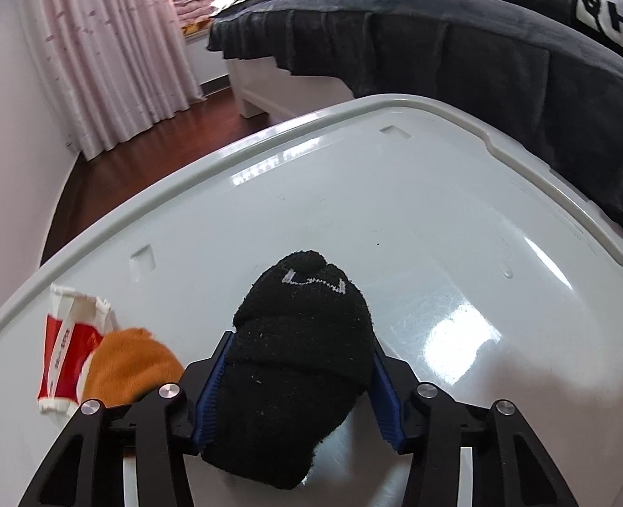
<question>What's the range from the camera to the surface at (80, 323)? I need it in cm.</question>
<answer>I'd estimate 10.5 centimetres.</answer>
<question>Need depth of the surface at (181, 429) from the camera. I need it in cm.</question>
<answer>Roughly 5.9 centimetres from the viewpoint.</answer>
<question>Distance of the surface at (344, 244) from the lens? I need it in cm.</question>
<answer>About 15.5 centimetres.</answer>
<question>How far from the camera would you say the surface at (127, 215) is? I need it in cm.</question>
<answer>Roughly 19.1 centimetres.</answer>
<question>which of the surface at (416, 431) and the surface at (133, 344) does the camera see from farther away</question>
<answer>Looks like the surface at (133, 344).</answer>
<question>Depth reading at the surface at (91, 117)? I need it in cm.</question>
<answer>It's 109.7 centimetres away.</answer>
